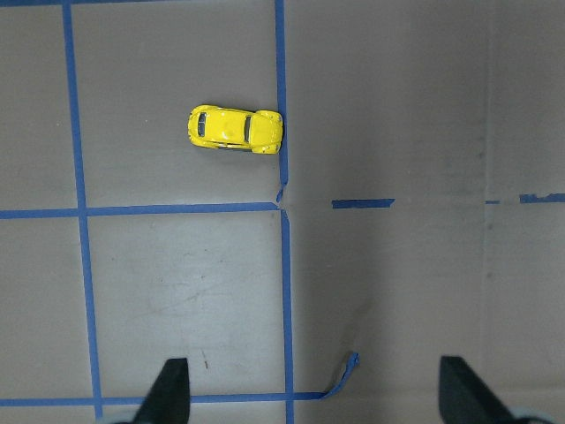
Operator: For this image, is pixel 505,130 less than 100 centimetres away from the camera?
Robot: yes
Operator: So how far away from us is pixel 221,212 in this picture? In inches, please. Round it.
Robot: 19 inches
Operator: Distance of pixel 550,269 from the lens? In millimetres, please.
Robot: 497 millimetres
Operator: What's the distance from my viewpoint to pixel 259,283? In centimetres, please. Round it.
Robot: 50 centimetres
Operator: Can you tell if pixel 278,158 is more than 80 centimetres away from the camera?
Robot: no
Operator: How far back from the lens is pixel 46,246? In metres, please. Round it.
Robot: 0.49 metres
